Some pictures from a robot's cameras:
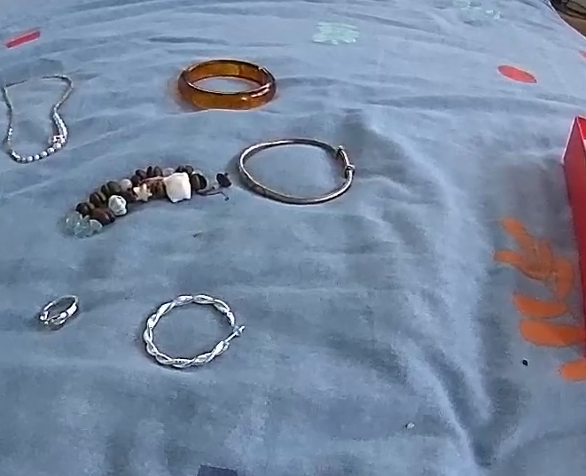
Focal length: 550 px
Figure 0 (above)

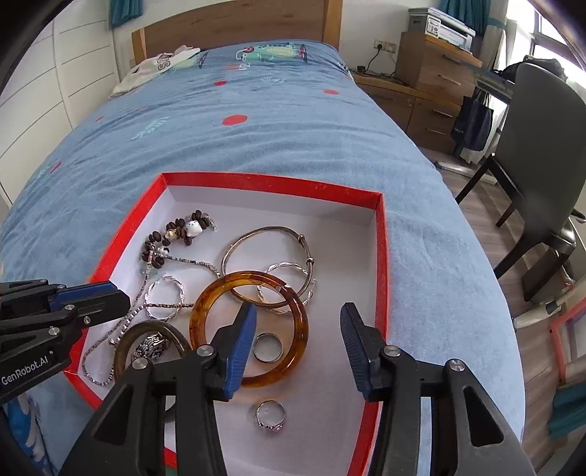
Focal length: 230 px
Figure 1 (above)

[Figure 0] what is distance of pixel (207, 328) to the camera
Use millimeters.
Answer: 228
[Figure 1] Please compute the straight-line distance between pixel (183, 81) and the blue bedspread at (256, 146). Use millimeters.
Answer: 795
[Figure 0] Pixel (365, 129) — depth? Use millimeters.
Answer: 362
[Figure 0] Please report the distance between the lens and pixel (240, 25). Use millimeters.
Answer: 579
